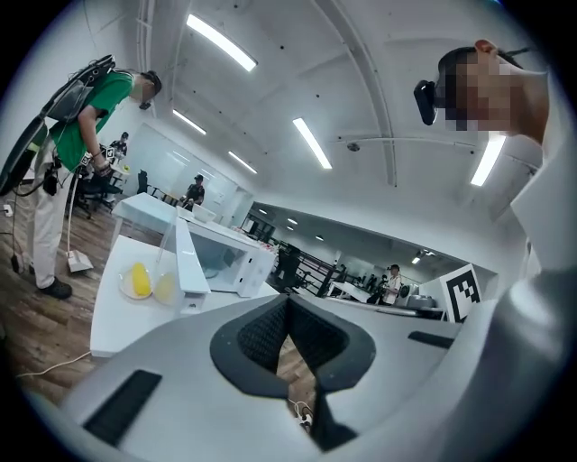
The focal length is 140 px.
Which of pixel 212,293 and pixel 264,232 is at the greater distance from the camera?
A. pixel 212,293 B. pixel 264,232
B
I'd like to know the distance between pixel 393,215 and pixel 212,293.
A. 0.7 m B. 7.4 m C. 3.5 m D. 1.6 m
C
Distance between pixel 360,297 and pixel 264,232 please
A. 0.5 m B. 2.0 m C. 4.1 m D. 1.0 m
C
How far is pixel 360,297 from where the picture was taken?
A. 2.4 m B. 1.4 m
A
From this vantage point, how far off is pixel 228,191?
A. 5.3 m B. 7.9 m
A
